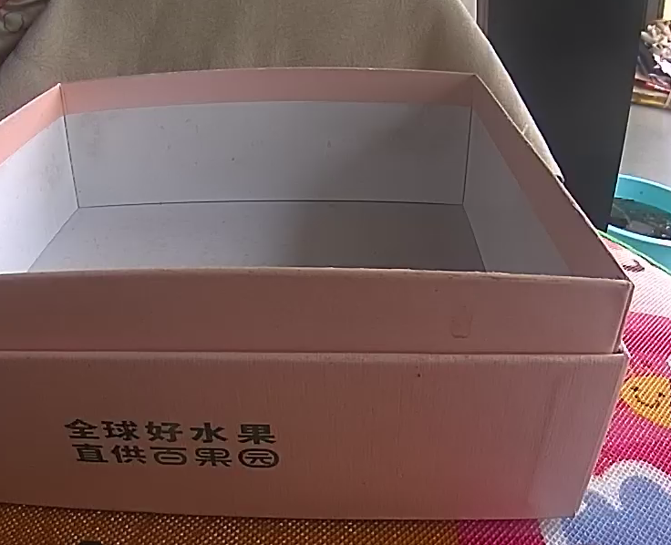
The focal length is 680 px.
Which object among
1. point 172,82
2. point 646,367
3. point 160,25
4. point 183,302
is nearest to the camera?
point 183,302

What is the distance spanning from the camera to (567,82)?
3.093 feet

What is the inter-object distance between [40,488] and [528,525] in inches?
4.90

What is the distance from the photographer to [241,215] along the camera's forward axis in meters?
0.312

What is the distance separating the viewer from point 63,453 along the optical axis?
0.149 meters

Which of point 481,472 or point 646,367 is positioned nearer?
point 481,472

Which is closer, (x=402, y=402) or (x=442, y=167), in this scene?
(x=402, y=402)

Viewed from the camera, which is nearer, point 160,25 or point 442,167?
point 442,167

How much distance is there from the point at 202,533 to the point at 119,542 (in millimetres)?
21

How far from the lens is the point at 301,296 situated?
13.0 centimetres

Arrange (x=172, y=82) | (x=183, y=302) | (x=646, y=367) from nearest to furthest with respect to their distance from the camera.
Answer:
(x=183, y=302), (x=646, y=367), (x=172, y=82)

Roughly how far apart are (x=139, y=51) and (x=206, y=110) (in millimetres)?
161

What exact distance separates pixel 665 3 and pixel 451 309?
12.562ft

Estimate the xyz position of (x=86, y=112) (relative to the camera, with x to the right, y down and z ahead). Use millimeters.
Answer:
(-117, -79, 303)

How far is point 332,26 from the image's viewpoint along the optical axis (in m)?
0.418

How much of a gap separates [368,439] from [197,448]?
0.038 meters

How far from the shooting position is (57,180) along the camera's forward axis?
0.978 ft

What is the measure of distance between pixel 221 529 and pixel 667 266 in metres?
1.266

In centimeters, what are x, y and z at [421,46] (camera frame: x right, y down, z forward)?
(5.4, -14.6, 41.9)

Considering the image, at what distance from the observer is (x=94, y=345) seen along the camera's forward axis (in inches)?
5.32

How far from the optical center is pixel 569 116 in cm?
97.6

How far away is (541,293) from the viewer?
0.128m

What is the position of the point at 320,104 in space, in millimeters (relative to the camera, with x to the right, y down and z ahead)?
(-7, -77, 304)
